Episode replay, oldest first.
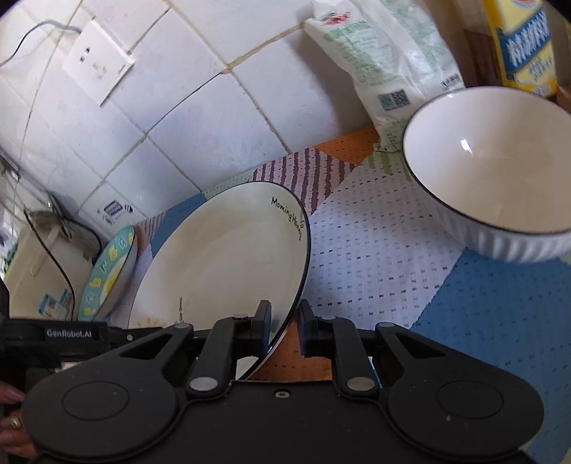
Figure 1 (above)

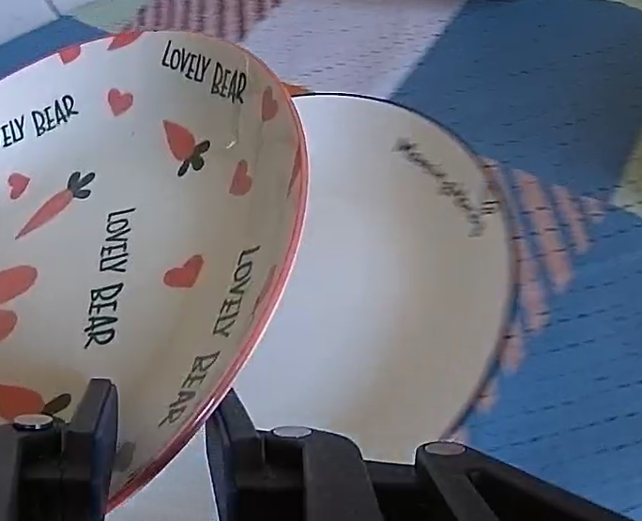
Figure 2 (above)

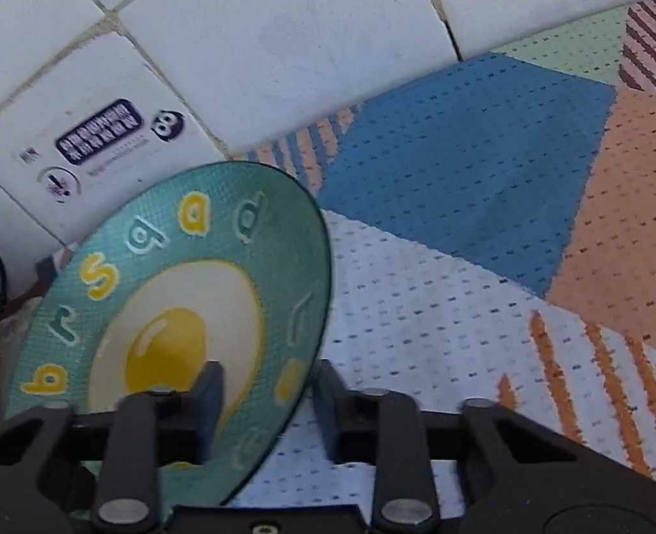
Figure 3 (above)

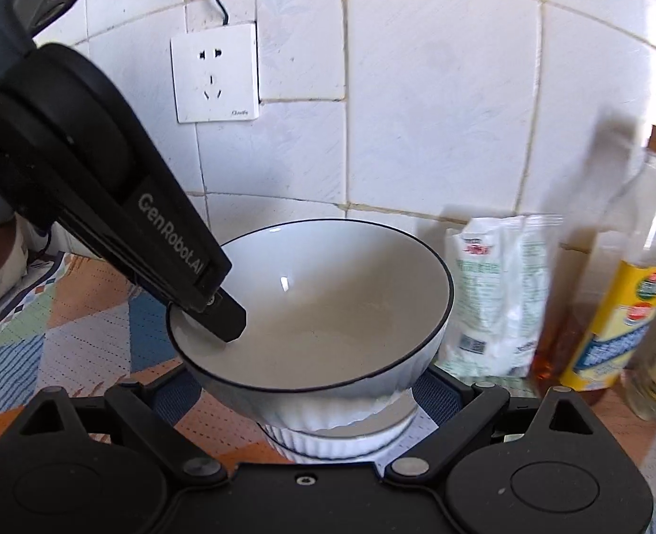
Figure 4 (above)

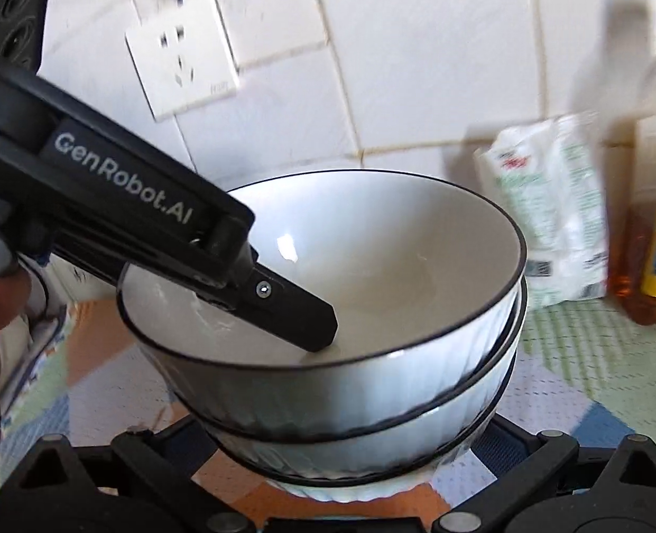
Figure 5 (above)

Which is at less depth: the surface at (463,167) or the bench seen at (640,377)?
bench seen at (640,377)
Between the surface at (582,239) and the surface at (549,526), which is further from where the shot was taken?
surface at (582,239)
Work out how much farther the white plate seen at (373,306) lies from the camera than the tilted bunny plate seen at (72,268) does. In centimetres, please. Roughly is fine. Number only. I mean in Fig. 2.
6
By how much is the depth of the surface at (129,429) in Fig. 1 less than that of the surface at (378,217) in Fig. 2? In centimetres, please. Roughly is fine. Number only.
24
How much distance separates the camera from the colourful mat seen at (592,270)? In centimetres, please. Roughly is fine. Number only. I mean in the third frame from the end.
16
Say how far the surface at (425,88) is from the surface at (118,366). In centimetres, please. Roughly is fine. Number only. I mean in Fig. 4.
38
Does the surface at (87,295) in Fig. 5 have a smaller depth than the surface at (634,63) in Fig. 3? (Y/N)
N
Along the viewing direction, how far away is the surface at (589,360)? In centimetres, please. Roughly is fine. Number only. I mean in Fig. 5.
24
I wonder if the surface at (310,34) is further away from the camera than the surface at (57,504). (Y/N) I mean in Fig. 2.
Y
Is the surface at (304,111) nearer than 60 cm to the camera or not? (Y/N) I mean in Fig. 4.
Y
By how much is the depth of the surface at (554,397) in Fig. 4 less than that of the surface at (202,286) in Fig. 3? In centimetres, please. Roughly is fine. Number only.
16
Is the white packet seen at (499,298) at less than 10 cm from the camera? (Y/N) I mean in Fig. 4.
N
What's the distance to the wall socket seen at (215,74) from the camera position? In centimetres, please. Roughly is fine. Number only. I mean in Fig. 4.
27
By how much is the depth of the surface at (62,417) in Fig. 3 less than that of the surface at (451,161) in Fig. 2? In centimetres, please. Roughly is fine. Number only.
18
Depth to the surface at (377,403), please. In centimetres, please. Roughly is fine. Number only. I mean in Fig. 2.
23
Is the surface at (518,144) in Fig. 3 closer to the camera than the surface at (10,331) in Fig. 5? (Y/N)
Y
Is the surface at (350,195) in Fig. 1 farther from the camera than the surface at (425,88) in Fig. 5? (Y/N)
N
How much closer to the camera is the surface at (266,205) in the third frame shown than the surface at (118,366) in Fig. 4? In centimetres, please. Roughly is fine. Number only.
8
